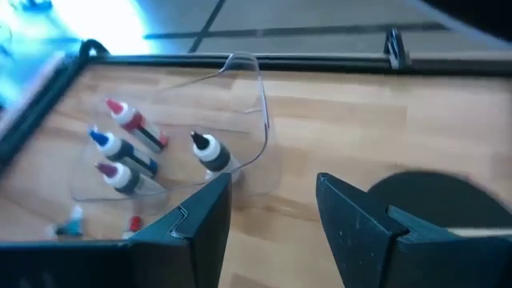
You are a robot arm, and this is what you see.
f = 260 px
If the picture stays fixed, which way must the frame move to put the red cap at pixel (114,105) in the centre, left or right? Answer: left
Would panning the wrist camera slightly right bring the blue-labelled bottle at pixel (116,148) nearer the image centre? Answer: no
